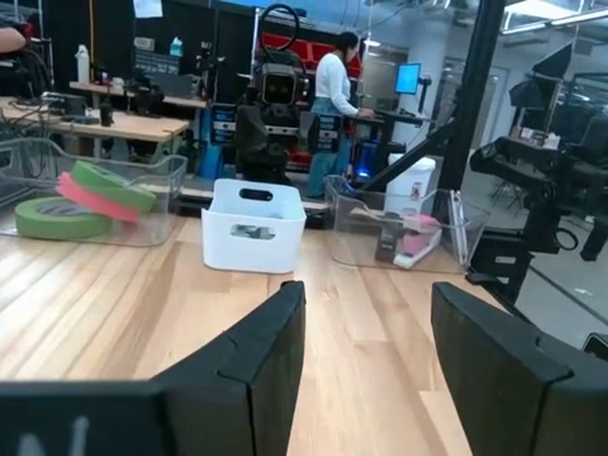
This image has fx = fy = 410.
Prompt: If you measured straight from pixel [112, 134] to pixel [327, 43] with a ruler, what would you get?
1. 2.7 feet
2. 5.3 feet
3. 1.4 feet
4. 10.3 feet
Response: 4

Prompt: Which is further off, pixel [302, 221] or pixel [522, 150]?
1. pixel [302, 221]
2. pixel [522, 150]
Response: 2

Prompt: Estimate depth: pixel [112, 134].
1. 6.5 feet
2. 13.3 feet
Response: 1

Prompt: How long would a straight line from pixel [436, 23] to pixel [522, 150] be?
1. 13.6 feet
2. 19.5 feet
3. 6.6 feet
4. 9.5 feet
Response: 1

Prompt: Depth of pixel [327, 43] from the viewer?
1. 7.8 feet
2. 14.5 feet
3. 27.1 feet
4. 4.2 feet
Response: 2

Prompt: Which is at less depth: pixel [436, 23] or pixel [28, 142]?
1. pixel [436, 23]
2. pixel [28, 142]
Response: 2

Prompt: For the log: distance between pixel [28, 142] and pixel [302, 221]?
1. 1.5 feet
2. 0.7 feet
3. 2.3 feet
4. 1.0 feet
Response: 1

